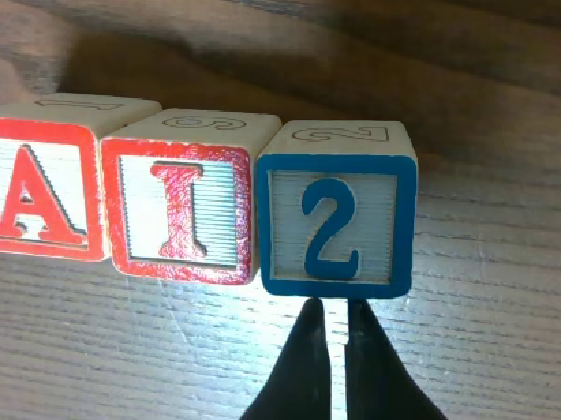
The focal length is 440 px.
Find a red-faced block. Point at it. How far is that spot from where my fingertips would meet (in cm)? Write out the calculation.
Where the fingertips would meet: pixel (322, 335), depth ~ 9.5 cm
Red-faced block: pixel (180, 156), depth ~ 8.2 cm
Ahead = object depth - fingertip depth = 8.2 - 9.5 = -1.3 cm
Right of the fingertips ~ -2.6 cm
Down from the fingertips ~ -3.8 cm
Straight-line distance = sqrt(ahead**2 + right**2 + down**2) = sqrt((-1.3)**2 + (-2.6)**2 + (-3.8)**2) = 4.8 cm
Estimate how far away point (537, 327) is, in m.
0.120
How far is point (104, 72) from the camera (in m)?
0.110
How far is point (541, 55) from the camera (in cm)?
9.9
